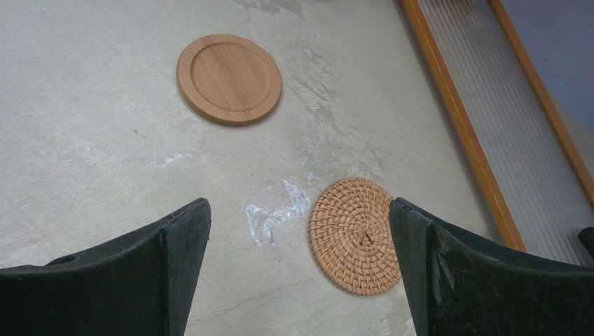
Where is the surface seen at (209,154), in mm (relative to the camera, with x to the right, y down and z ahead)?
(-74, -15, 242)

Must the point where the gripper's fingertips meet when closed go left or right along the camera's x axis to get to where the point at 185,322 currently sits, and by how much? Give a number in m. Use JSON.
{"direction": "left", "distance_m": 0.044}

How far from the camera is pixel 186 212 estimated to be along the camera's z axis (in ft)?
0.395

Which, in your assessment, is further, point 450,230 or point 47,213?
point 47,213

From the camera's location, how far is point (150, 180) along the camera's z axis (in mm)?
221

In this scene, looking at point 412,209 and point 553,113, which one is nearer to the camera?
point 412,209

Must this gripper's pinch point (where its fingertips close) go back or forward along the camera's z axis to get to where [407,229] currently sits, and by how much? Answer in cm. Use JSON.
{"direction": "back", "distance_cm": 2.5}

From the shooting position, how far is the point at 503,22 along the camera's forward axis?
430 mm

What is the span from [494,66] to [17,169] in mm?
519

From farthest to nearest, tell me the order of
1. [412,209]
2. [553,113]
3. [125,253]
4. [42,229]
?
[553,113] → [42,229] → [412,209] → [125,253]

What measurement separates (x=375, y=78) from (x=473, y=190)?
163 millimetres

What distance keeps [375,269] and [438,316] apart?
0.164m

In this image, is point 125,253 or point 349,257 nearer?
point 125,253

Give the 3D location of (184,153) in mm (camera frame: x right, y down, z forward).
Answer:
(-92, -15, 235)

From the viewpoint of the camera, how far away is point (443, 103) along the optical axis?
359mm

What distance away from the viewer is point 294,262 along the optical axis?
239mm

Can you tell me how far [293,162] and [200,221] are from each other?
0.456 feet

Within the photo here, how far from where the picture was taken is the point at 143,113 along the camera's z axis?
0.768 ft

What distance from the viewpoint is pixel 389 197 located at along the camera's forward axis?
0.931ft

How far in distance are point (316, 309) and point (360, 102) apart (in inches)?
7.89

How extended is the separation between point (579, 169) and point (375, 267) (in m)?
0.331

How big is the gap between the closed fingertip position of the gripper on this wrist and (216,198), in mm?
106

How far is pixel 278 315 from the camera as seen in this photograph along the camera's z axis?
0.223 m

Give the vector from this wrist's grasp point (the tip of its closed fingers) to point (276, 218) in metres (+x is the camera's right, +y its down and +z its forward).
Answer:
(-0.020, 0.021, 0.095)

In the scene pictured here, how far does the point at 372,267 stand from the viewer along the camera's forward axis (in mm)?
255

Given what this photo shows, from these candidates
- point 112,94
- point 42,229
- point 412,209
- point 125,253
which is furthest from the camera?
point 112,94

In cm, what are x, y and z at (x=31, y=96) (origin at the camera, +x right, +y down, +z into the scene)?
(-19.1, -5.4, 21.1)
